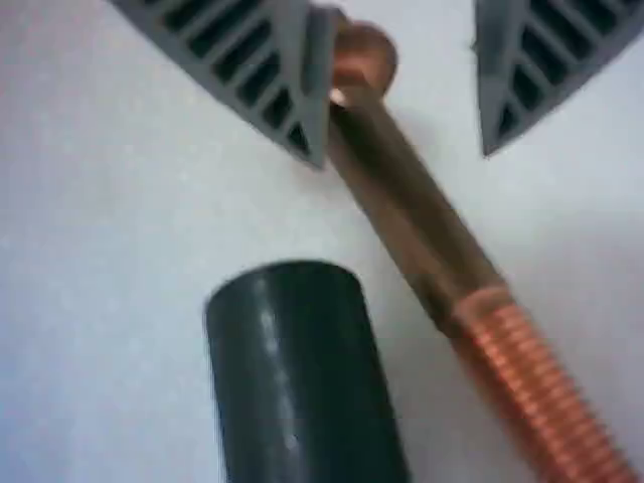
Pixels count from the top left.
Which one is more in the foreground, the spot at pixel (18, 319) or the spot at pixel (638, 113)? spot at pixel (638, 113)
Depth order question: does the spot at pixel (121, 203) come after the spot at pixel (637, 100) going away from the camera? Write 1 for yes and 0 for no. 1
Using depth, how far is the spot at pixel (121, 203) from the spot at pixel (638, 113)? Report lengths in inches. 6.3
Give the depth of the spot at pixel (590, 169) relative to the camera. Report lengths in inches. 5.4
